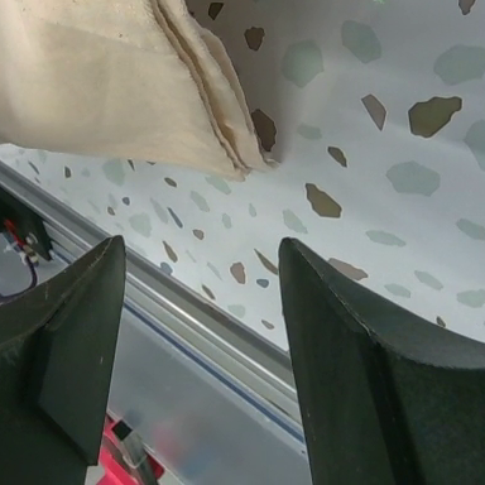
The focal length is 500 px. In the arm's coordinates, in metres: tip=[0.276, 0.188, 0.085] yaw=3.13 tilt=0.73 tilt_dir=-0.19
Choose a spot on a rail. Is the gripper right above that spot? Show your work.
Rail: pixel (172, 302)
Spot straight below the gripper: (335, 132)
Gap right in the picture ~ -0.109 m
Gap up in the picture ~ -0.229 m
Picture right, in the arm's axes = (cos(yaw), sin(yaw)) = (cos(3.13), sin(3.13)) = (-1.000, 0.012)
Picture up, in the arm's axes = (-sin(yaw), cos(yaw)) = (-0.012, -1.000)
Move = gap right * picture right + gap up * picture up = -0.109 * (-1.000, 0.012) + (-0.229) * (-0.012, -1.000) = (0.112, 0.228) m
New position = tip + move = (0.276, 0.188) + (0.112, 0.228) = (0.388, 0.416) m
Distance to move = sqrt(0.112**2 + 0.228**2) = 0.254 m
Lined up (within 0.02 m)? 0.254 >= 0.02, so no
